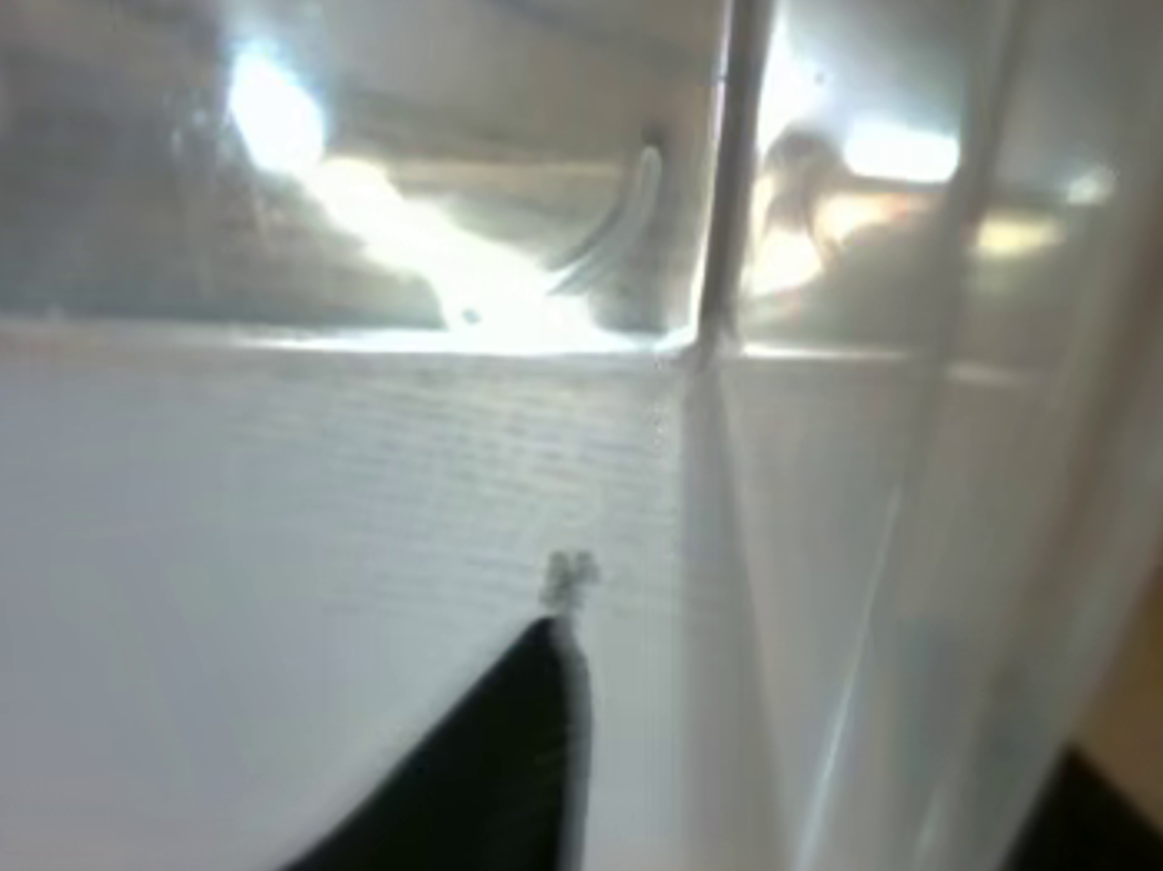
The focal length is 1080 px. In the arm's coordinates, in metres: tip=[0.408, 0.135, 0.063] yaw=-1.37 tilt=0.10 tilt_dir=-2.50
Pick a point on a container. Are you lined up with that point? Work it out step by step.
Container: pixel (450, 147)
Spot straight below the gripper: (719, 294)
Gap right in the image ≈ -0.036 m
Gap up in the image ≈ 0.023 m
Image right, in the arm's axes = (cos(yaw), sin(yaw)) = (cos(-1.37), sin(-1.37)) = (0.199, -0.980)
Image up, in the arm's axes = (-sin(yaw), cos(yaw)) = (0.980, 0.199)
Move = gap right × image right + gap up × image up = -0.036 × (0.199, -0.980) + 0.023 × (0.980, 0.199) = (0.015, 0.040) m
Goal = tip + move = (0.408, 0.135) + (0.015, 0.040) = (0.423, 0.175) m
Distance to move = √(0.015² + 0.040²) = 0.043 m
Lined up (within 0.02 m)? 0.043 ≥ 0.02, so no
